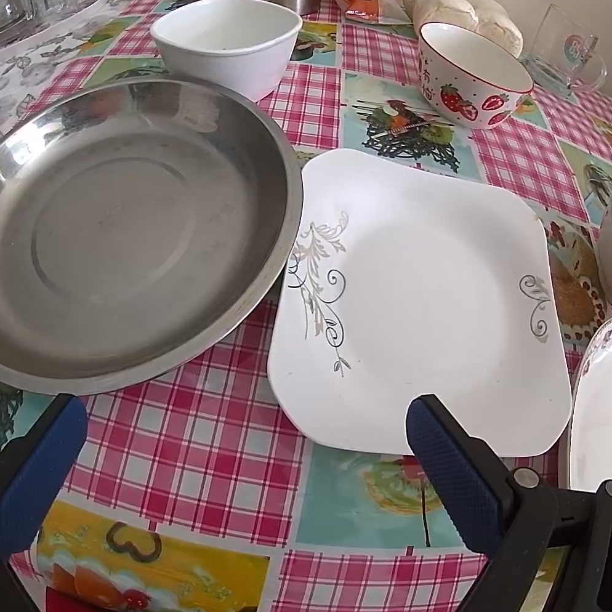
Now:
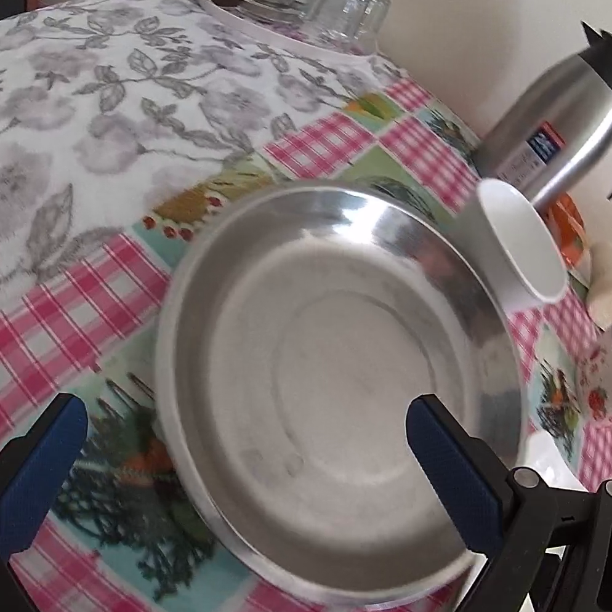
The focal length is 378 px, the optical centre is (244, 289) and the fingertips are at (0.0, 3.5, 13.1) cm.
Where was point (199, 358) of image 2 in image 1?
out of view
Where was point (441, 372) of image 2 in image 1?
[169, 156]
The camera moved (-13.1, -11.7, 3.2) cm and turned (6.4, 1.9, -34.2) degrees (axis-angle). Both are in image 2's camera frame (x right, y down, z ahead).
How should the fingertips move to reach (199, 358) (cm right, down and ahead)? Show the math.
Same point in image 1: out of view, so can't triangulate
Estimated depth ≈ 17.3 cm
Right of the camera = (x - centre x) · depth / focal length = (199 - 244) · 17.3 / 378 = -2.1 cm
Down from the camera = (y - centre y) · depth / focal length = (358 - 289) · 17.3 / 378 = 3.2 cm
Offset = (right, down, depth) - fingertips = (-2.1, 3.2, 17.3) - (0.0, 3.5, 13.1) = (-2.1, -0.3, 4.2) cm
Would the fingertips close on that exact spot? no
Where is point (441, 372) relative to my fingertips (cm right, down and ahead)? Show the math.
Same point in image 1: (169, 156)
Lens distortion: too large to triangulate
Estimated depth ≈ 22.1 cm
Right of the camera ≈ 13.1 cm
Down from the camera ≈ 5.5 cm
Offset = (right, down, depth) - fingertips = (13.1, 5.5, 22.1) - (0.0, 3.5, 13.1) = (13.1, 2.0, 9.0) cm
Would the fingertips close on that exact spot? no
